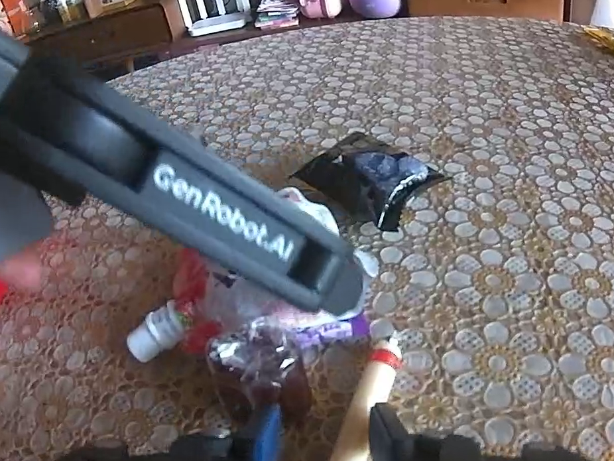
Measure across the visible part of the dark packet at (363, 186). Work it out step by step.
Actual span ≈ 4.3 cm
Endpoints: (346, 211), (392, 145)
Apparent span = √((392 − 346)² + (211 − 145)²) = 80 px
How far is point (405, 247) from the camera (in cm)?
24.2
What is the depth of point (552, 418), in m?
0.169
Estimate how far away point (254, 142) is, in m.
0.334
